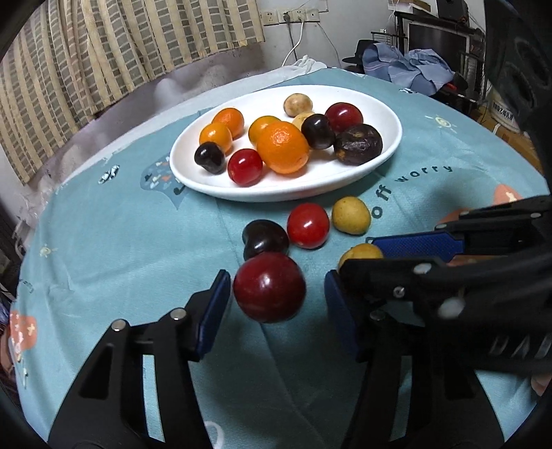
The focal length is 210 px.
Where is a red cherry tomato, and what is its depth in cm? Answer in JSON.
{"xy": [307, 225], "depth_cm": 13.0}
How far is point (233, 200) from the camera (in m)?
0.16
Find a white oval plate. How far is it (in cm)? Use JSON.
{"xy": [386, 152], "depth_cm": 13.9}
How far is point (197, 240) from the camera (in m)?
0.16
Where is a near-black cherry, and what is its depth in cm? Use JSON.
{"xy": [265, 238], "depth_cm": 12.8}
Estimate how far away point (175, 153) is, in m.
0.20
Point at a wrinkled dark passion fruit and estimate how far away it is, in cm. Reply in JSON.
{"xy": [358, 143], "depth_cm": 16.0}
